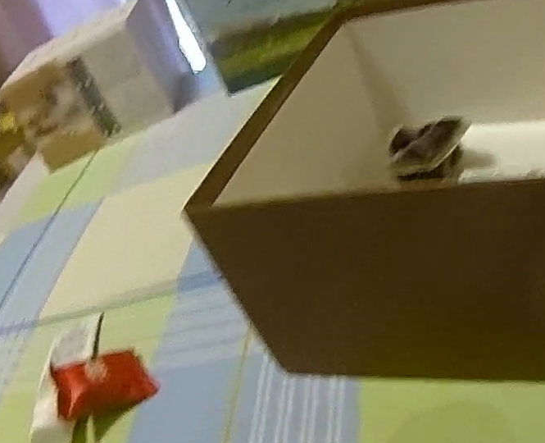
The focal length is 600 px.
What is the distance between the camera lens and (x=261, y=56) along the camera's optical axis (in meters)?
0.67

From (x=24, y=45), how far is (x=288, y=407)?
1.70 m

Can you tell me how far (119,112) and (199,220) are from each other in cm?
48.0

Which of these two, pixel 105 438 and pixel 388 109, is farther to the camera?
pixel 388 109

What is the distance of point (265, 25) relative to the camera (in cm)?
64.7

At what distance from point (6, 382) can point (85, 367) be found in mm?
132

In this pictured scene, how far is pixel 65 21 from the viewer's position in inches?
64.86

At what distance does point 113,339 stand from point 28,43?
1.54m

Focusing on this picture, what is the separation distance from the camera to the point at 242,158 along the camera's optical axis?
315 mm

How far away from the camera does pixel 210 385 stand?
35.3 centimetres

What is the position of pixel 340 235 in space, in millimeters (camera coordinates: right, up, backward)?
(27, -6, -248)

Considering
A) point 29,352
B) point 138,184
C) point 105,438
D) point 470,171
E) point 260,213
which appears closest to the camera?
point 260,213

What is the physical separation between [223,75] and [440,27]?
320mm

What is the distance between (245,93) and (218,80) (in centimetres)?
8.5

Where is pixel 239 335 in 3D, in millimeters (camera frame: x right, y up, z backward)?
(-21, -70, -377)

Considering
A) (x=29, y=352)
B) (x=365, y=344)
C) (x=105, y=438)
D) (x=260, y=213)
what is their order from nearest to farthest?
(x=260, y=213), (x=365, y=344), (x=105, y=438), (x=29, y=352)

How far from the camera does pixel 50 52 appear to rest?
0.71 meters

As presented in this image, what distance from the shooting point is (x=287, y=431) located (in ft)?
0.99

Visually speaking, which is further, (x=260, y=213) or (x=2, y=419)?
(x=2, y=419)

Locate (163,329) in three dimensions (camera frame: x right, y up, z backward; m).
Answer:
(-0.076, -0.072, -0.415)

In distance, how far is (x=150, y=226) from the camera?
0.53 meters

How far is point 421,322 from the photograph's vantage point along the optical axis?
0.26 meters

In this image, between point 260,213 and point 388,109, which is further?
point 388,109
